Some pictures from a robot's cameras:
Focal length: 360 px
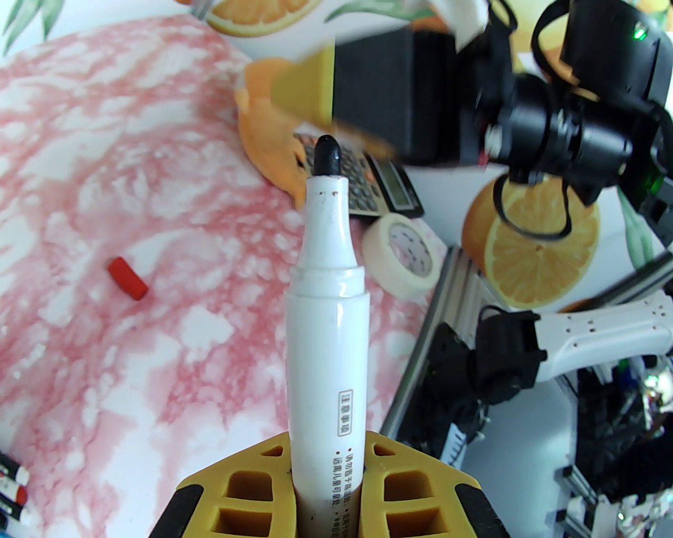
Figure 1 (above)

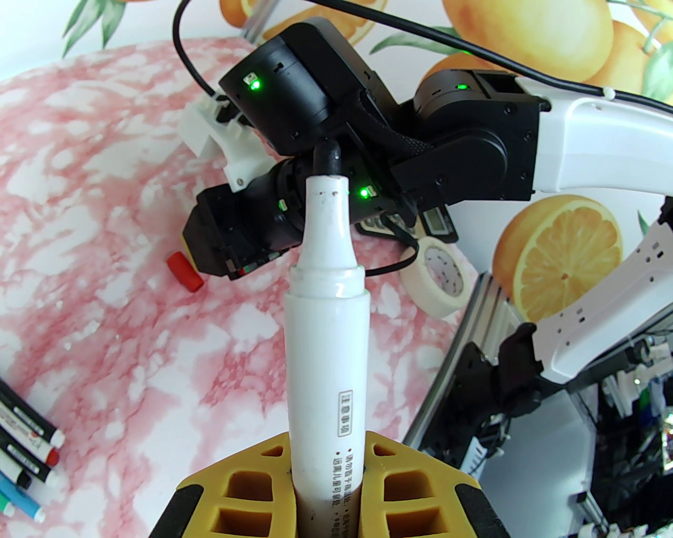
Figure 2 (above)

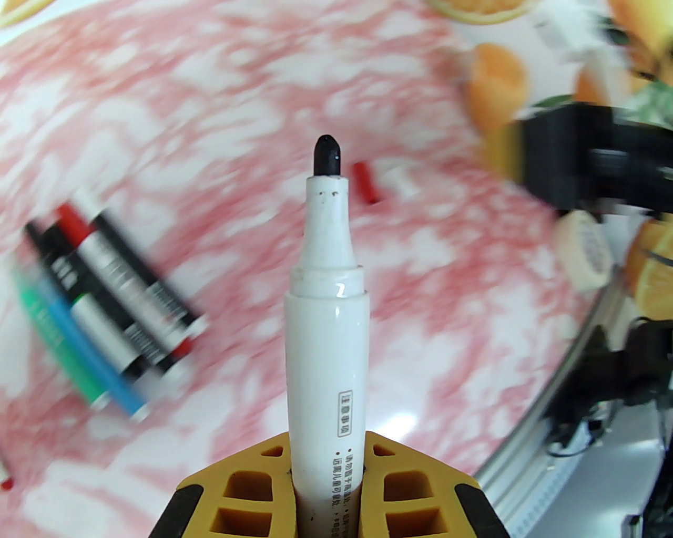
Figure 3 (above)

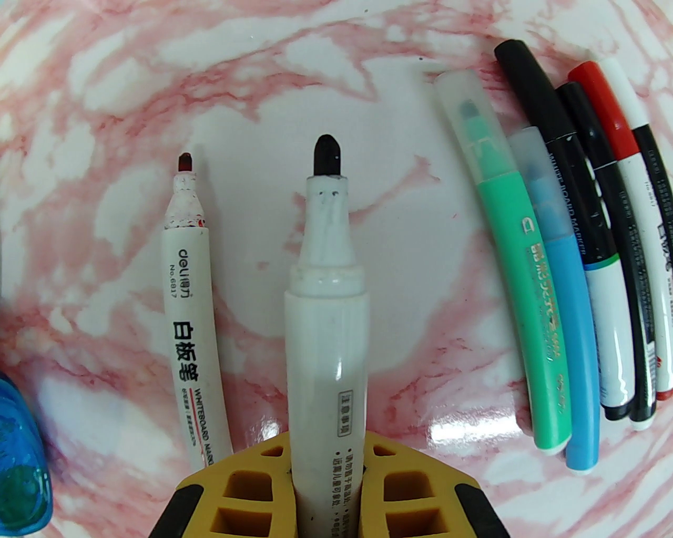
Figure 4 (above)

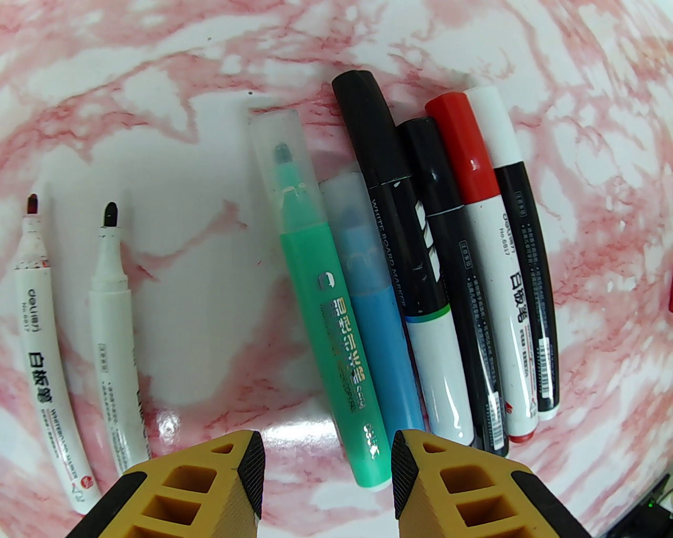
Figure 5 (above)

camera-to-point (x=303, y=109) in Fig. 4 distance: 11 cm
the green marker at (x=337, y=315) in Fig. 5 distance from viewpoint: 10 cm
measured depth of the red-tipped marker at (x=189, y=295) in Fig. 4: 10 cm
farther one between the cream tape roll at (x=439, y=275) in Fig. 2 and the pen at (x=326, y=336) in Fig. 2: the cream tape roll
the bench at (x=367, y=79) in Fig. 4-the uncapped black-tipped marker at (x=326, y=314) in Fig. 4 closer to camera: the uncapped black-tipped marker
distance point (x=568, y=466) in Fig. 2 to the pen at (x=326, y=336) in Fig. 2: 78 cm
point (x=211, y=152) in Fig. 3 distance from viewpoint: 27 cm
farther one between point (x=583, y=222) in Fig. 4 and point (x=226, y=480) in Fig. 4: point (x=583, y=222) in Fig. 4
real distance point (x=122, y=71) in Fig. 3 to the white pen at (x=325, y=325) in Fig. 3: 36 cm
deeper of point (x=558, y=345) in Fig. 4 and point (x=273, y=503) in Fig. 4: point (x=558, y=345) in Fig. 4
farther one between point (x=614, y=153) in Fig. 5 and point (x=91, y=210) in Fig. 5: point (x=614, y=153) in Fig. 5
